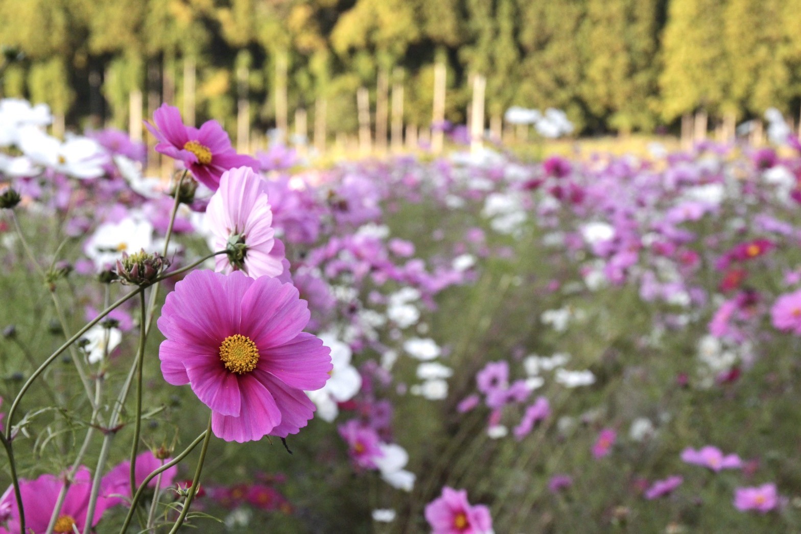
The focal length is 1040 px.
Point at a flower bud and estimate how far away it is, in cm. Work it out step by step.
Position in the image: (140, 267)
Edge pixels: (117, 272), (169, 262)
Size in the image = sqrt((169 - 117)**2 + (272 - 262)**2) = 53 px
True size ~ 2.0 cm
Depth = focal length * true size / size in the image = 1040 * 2.0 / 53 = 39.2 cm
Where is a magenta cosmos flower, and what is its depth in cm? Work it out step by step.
Position in the image: (242, 352)
Edge pixels: (182, 280), (305, 424)
Size in the image = sqrt((305 - 182)**2 + (424 - 280)**2) = 189 px
True size ~ 7.1 cm
Depth = focal length * true size / size in the image = 1040 * 7.1 / 189 = 39.1 cm
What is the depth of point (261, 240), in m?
0.412
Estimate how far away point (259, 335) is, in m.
0.394
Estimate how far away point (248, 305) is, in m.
0.385
